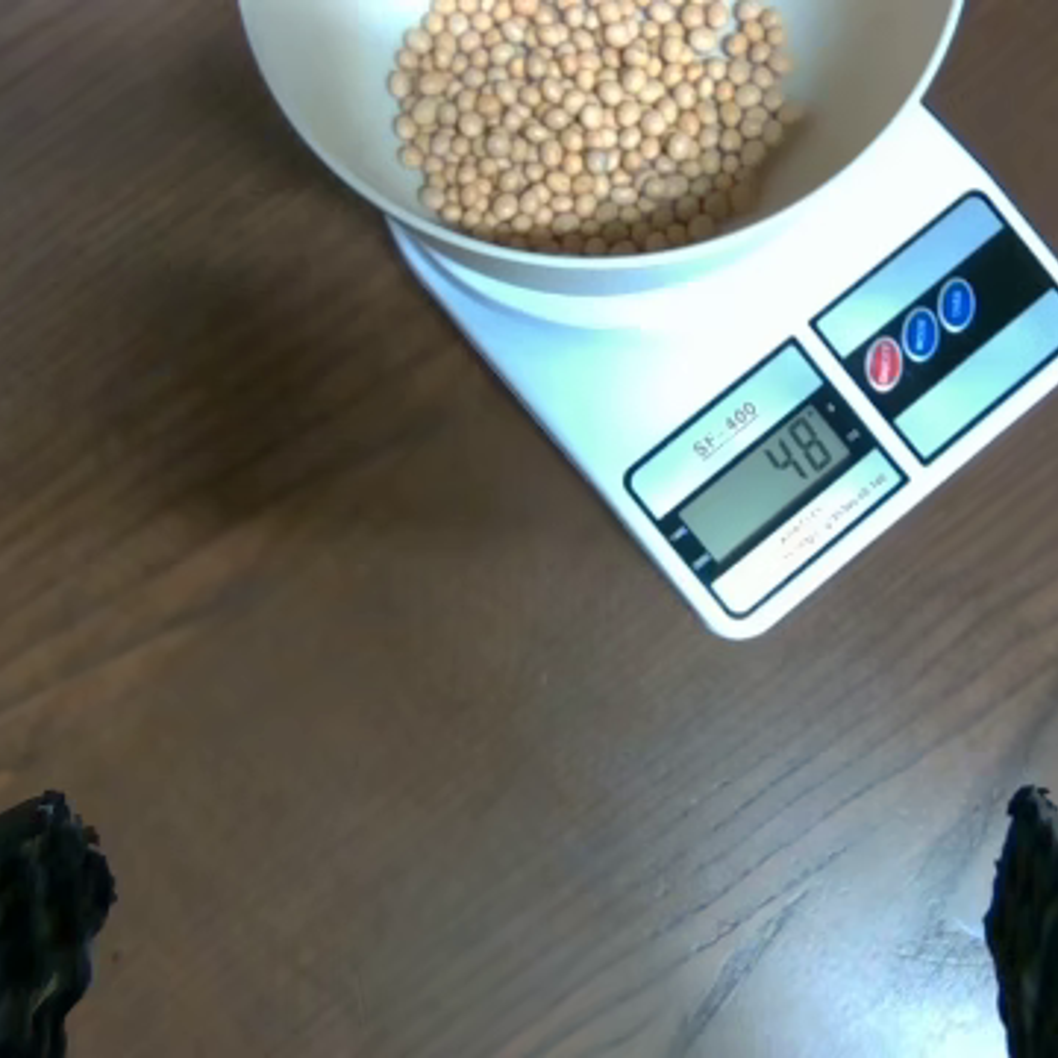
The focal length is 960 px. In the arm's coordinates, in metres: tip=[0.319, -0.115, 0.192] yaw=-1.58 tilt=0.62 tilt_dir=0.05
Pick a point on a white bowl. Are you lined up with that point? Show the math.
White bowl: pixel (342, 54)
Going straight down, the gripper lands at: (581, 743)
Gap right in the image: about -0.065 m
Gap up in the image: about 0.188 m
Image right, in the arm's axes = (cos(yaw), sin(yaw)) = (cos(-1.58), sin(-1.58)) = (-0.009, -1.000)
Image up, in the arm's axes = (-sin(yaw), cos(yaw)) = (1.000, -0.009)
Move = gap right * image right + gap up * image up = -0.065 * (-0.009, -1.000) + 0.188 * (1.000, -0.009) = (0.189, 0.063) m
Goal = tip + move = (0.319, -0.115) + (0.189, 0.063) = (0.508, -0.052) m
Length of the move = sqrt(0.189^2 + 0.063^2) = 0.199 m
Lined up (within 0.02 m)? 0.199 >= 0.02, so no
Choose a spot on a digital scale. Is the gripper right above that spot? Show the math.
Digital scale: pixel (765, 398)
Going straight down, the gripper lands at: (581, 743)
Gap right in the image: about 0.055 m
Gap up in the image: about 0.103 m
Image right, in the arm's axes = (cos(yaw), sin(yaw)) = (cos(-1.58), sin(-1.58)) = (-0.009, -1.000)
Image up, in the arm's axes = (-sin(yaw), cos(yaw)) = (1.000, -0.009)
Move = gap right * image right + gap up * image up = 0.055 * (-0.009, -1.000) + 0.103 * (1.000, -0.009) = (0.103, -0.056) m
Goal = tip + move = (0.319, -0.115) + (0.103, -0.056) = (0.422, -0.171) m
Length of the move = sqrt(0.103^2 + (-0.056)^2) = 0.117 m
Lined up (within 0.02 m)? 0.117 >= 0.02, so no
